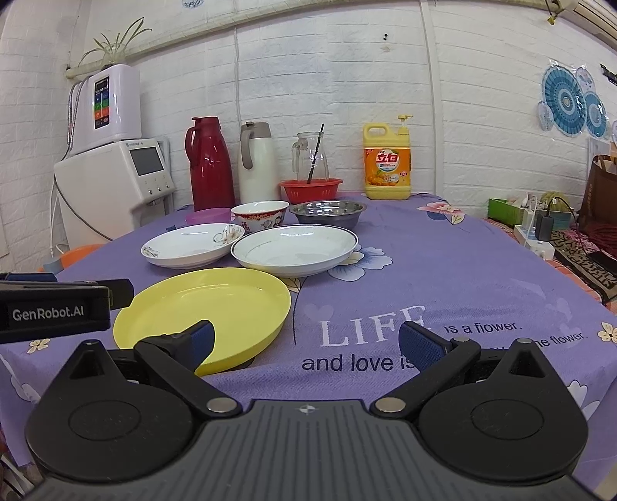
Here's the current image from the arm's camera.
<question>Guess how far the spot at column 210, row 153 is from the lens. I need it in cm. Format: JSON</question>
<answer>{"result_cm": 80.5}</answer>
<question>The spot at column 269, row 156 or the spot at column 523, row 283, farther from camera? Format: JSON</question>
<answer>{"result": "spot at column 269, row 156"}</answer>
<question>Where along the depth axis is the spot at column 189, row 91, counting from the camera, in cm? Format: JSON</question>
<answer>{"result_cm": 87.1}</answer>
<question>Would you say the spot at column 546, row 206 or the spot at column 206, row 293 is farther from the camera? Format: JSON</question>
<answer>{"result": "spot at column 546, row 206"}</answer>
